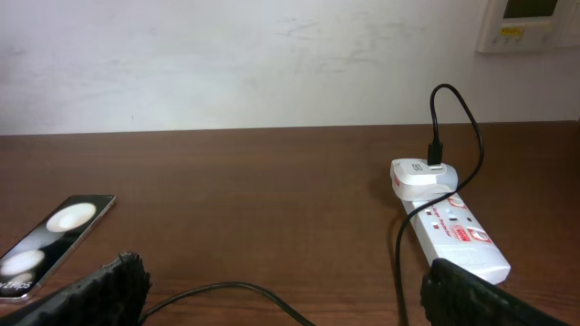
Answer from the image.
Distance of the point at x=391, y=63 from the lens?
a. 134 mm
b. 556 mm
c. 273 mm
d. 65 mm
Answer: b
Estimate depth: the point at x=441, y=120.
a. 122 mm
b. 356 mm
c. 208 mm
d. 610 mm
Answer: d
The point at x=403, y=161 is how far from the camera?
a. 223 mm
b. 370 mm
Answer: b
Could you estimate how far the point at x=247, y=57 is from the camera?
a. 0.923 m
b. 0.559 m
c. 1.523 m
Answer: b
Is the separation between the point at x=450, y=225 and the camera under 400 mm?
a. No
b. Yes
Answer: b
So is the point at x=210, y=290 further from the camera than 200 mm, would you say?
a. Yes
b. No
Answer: a
